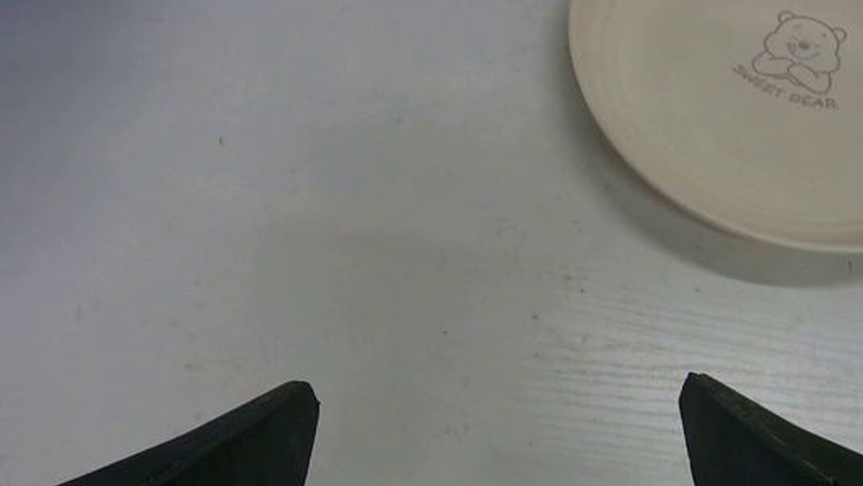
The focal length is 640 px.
Horizontal side of the fingertips where the bear drawing appears: right
Best lateral move for the gripper to clear the round cream plate located at (815, 79): left.
